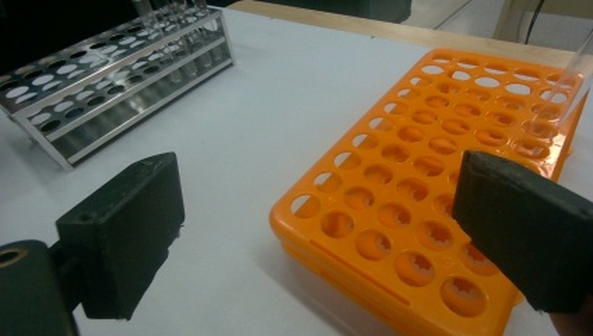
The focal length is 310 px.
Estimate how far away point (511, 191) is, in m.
0.072
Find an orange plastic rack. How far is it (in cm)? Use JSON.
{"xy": [365, 226], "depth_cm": 16.5}
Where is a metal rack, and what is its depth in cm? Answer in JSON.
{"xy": [79, 95], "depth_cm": 31.1}
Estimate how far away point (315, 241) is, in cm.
16.3
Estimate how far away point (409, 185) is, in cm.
18.3
